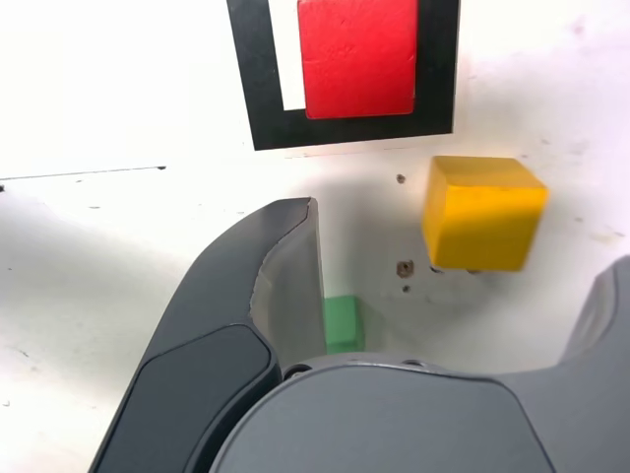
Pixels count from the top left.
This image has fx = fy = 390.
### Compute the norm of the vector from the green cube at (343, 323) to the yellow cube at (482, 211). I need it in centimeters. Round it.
About 10 cm.

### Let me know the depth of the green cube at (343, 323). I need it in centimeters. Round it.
About 22 cm.

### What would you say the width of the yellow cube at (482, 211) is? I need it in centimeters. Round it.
About 5 cm.

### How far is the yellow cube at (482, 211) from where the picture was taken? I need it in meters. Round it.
About 0.16 m.

